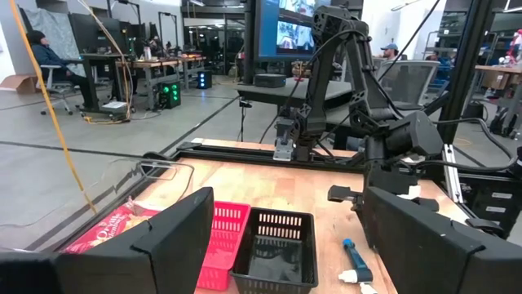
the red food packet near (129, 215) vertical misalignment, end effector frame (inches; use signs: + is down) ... 8.2
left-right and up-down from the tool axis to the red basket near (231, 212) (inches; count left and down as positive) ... (2.7, 8.3)
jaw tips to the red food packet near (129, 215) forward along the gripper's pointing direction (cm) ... 29.5
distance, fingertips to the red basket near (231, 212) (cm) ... 37.9
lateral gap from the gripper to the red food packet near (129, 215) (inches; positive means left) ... 9.7
